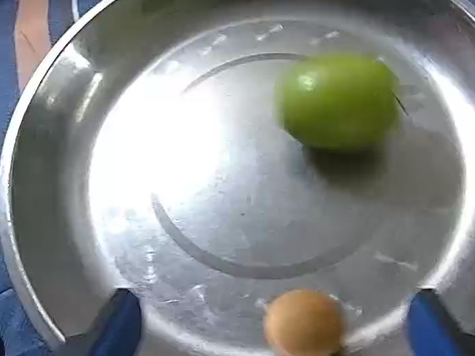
If the shallow polished steel dish at pixel x=149, y=168 were pushed directly away from the centre of the photo, which way would it move in the image, right or left?
left
After exchanging the two side halves of this picture, would the right half contain the round green fruit at pixel x=336, y=100?
no
With sorted(objs, key=lambda o: -o.x), would the round green fruit at pixel x=336, y=100 appear before or after a detection at the image's centre column?
before
Suppose a robot must pull the shallow polished steel dish at pixel x=149, y=168, not push it, so it lines up with the image centre. Which side of the shallow polished steel dish at pixel x=149, y=168 should the gripper hold, right or left?
right
